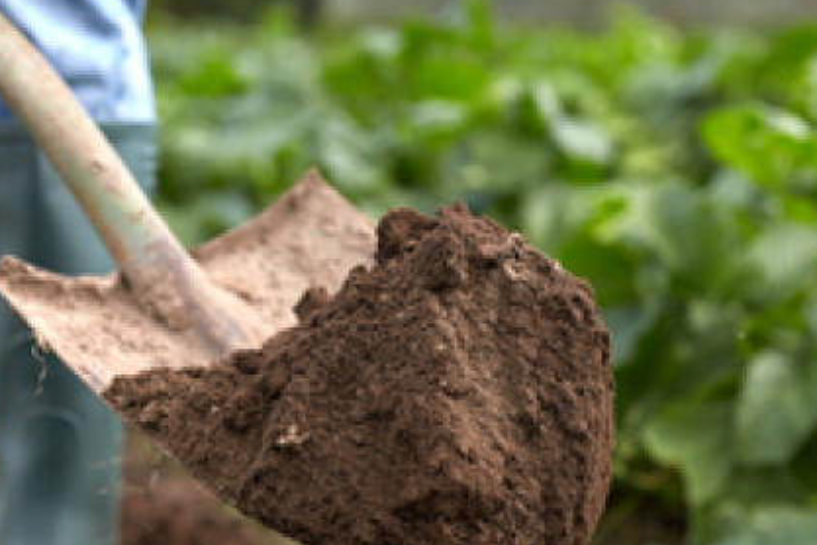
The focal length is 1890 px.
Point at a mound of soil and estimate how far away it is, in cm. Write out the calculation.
Pixel: (412, 410)
Opposite edges: (122, 414), (612, 395)
Apparent size = sqrt((612 - 122)^2 + (414 - 395)^2) = 490 px
Real size: about 22.3 cm
Distance from the camera = focal length * real size / apparent size = 1890 * 22.3 / 490 = 86.0 cm
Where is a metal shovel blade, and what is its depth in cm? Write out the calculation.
Pixel: (230, 265)
Opposite edges: (38, 340), (375, 234)
Apparent size = sqrt((375 - 38)^2 + (340 - 234)^2) = 353 px
Real size: about 19.1 cm
Distance from the camera = focal length * real size / apparent size = 1890 * 19.1 / 353 = 102.3 cm
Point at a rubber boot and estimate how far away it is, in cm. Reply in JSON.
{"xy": [44, 477], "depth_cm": 104.2}
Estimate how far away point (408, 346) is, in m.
0.852
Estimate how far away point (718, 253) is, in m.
1.275
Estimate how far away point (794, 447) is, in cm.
120.5
